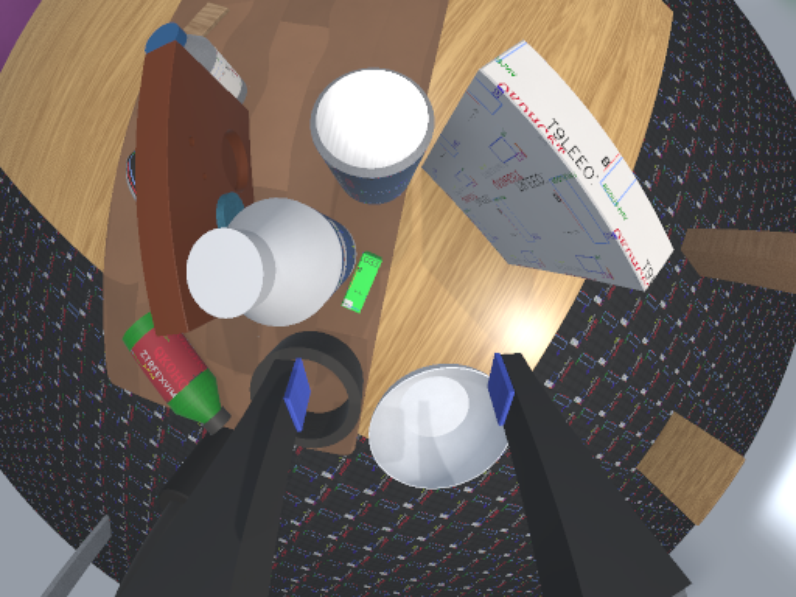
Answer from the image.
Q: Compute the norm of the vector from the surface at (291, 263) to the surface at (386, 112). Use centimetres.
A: 9.2
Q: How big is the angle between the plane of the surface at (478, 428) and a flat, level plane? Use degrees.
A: 50
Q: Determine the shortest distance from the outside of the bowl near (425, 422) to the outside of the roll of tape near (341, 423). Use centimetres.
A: 1.0
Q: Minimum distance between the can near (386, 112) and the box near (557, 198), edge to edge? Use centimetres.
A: 0.8
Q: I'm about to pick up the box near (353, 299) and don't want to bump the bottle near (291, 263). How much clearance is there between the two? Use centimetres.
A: 0.5
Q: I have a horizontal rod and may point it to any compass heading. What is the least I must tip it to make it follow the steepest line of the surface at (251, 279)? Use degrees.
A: 0
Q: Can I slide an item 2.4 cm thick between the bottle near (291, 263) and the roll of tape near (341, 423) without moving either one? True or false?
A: true
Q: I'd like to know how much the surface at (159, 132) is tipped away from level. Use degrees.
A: 2
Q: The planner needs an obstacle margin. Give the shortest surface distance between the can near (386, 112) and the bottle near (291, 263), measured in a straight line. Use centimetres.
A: 2.4
